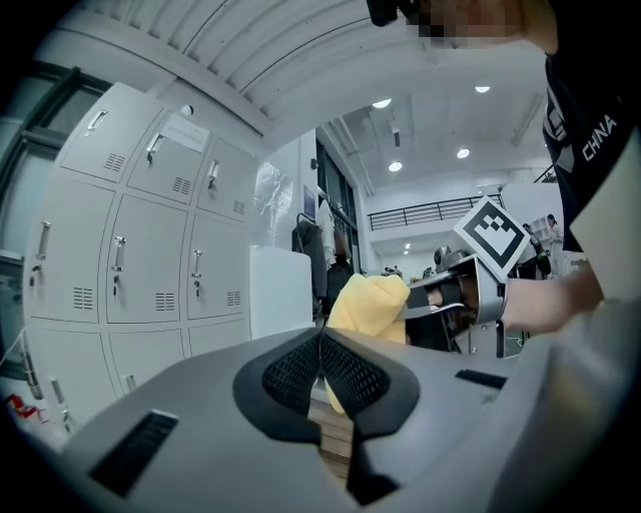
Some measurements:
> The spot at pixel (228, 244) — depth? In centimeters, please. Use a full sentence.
The z-distance from the camera to the spot at pixel (228, 244) is 65.0 cm.
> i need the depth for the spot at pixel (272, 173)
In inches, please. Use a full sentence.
The depth of the spot at pixel (272, 173) is 42.0 in.
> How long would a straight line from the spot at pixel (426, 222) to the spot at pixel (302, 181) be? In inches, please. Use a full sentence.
The vector from the spot at pixel (426, 222) to the spot at pixel (302, 181) has a length of 213.0 in.
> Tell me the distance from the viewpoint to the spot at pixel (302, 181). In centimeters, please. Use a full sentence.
The distance between the lens and the spot at pixel (302, 181) is 214.0 cm.
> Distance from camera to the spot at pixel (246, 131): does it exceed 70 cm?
yes
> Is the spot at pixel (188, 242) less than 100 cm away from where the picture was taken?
yes
